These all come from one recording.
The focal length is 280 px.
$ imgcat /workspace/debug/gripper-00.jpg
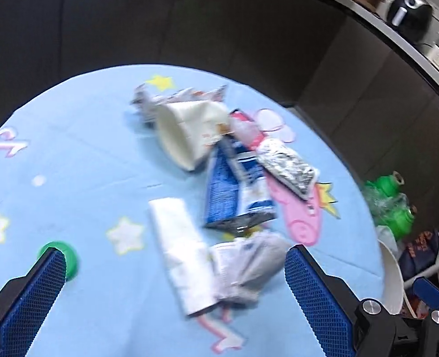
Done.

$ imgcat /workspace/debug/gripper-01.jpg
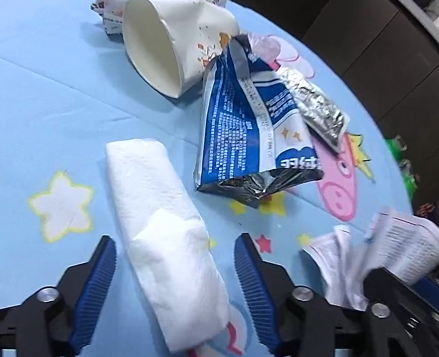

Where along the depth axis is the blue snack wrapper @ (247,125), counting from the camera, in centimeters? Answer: I'd say 18.2 cm.
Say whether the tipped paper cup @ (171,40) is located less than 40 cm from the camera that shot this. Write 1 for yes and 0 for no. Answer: 1
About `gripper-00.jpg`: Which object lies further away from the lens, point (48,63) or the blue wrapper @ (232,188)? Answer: My answer is point (48,63).
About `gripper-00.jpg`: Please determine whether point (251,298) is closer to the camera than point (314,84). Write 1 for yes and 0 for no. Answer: 1
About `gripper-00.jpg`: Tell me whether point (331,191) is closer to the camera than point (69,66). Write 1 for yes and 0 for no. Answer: 1
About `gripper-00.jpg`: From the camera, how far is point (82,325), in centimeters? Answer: About 18.4 cm from the camera.
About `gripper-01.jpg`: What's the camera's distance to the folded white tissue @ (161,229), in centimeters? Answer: Roughly 13.4 cm from the viewpoint.
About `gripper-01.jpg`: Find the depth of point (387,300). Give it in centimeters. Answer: It's about 11.5 cm away.
